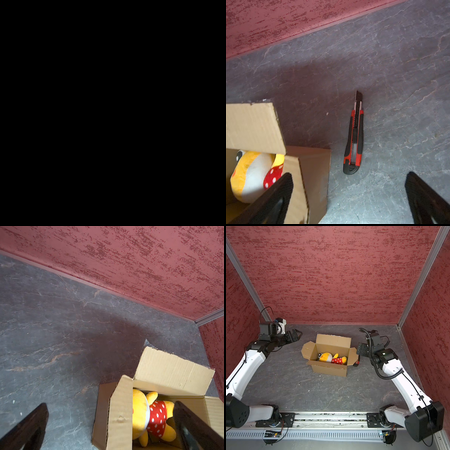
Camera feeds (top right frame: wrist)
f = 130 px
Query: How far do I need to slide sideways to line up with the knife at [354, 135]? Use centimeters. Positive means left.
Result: -2.0
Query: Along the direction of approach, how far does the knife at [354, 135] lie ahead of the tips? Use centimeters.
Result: 17.5
